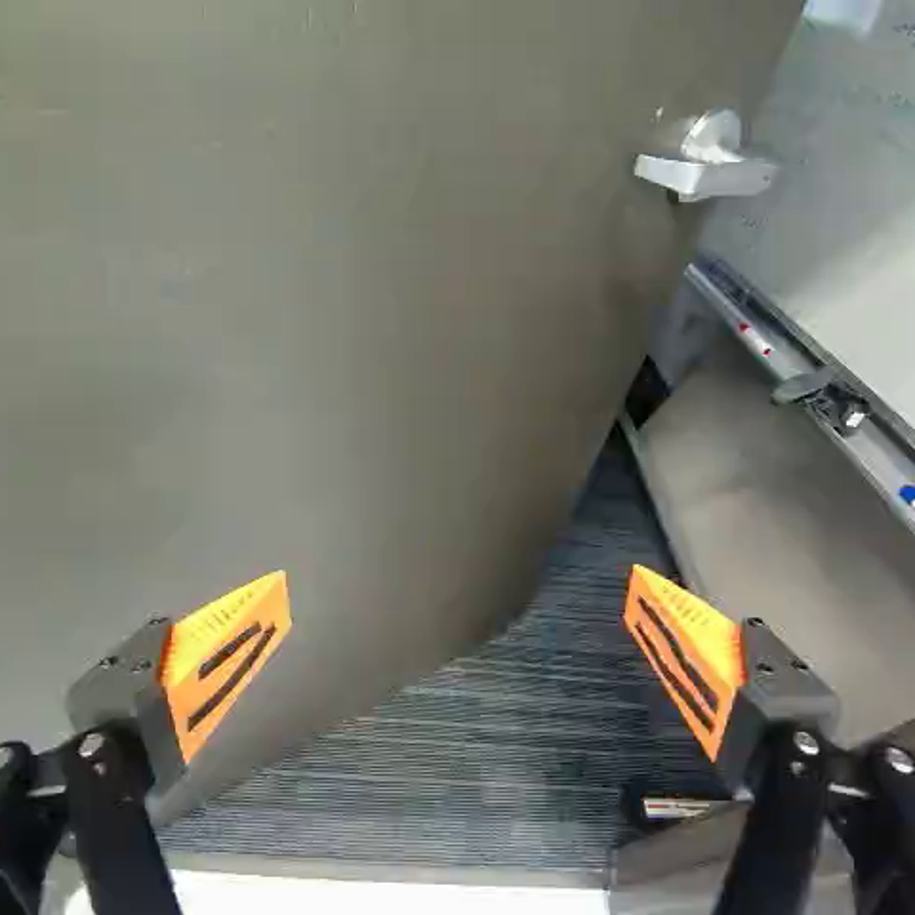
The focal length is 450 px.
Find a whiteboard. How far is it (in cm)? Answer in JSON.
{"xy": [894, 239], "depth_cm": 73.2}
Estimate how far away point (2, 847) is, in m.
0.08
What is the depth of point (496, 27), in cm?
29.1
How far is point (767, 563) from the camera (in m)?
1.06
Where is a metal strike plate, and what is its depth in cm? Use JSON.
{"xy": [708, 166], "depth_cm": 38.9}
